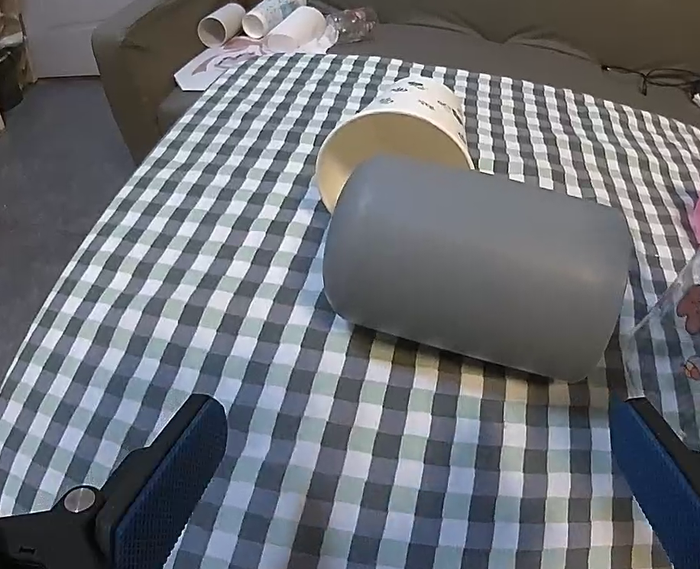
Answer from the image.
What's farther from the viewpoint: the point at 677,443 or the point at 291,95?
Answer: the point at 291,95
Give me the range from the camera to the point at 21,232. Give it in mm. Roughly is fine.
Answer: roughly 973 mm
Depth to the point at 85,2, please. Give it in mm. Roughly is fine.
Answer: roughly 1218 mm
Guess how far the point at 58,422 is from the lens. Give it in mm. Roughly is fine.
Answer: roughly 164 mm
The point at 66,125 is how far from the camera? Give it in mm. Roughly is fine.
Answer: roughly 1266 mm
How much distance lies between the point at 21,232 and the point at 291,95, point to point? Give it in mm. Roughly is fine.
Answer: roughly 1023 mm
